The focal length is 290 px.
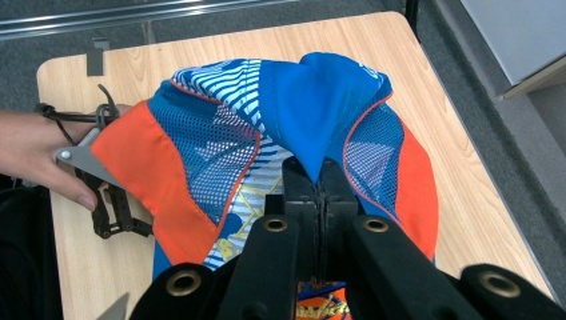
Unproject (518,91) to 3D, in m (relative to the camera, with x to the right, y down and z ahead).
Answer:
(1.040, -0.301, 1.267)

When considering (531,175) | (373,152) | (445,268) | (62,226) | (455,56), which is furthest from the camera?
(455,56)

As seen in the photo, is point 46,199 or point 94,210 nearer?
point 94,210

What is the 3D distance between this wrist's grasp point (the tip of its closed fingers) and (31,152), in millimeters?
287

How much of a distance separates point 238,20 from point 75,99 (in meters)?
0.976

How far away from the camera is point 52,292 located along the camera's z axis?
352 millimetres

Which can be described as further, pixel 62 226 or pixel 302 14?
pixel 302 14

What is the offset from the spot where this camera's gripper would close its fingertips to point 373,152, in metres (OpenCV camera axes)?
(0.036, -0.010, 0.030)

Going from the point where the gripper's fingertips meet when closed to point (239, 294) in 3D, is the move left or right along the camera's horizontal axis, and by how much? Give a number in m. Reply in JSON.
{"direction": "left", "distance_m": 0.016}

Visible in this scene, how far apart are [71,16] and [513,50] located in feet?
5.738

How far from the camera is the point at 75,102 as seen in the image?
388mm

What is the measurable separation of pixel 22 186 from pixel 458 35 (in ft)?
5.491

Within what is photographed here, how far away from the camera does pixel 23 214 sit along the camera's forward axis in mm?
388

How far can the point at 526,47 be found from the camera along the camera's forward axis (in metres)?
1.155

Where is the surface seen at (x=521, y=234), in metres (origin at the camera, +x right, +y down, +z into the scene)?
(0.925, 0.289, 1.115)

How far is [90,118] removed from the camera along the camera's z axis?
260 mm

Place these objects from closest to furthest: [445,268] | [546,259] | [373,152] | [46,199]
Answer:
[373,152]
[445,268]
[46,199]
[546,259]

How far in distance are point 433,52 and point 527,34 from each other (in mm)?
336

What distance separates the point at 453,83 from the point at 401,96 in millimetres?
1030

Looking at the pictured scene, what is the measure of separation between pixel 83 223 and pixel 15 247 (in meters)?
0.102

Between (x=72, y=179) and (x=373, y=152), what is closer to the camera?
(x=373, y=152)

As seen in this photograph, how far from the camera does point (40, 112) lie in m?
0.277

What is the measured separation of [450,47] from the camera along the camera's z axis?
1362 mm

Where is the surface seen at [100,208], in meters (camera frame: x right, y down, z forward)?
(-0.176, 0.048, 0.279)

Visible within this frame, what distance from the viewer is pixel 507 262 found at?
413 millimetres

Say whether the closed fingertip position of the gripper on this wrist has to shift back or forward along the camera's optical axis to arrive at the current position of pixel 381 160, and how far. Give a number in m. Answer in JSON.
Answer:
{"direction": "forward", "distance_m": 0.031}

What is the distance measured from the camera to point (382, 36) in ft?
1.674
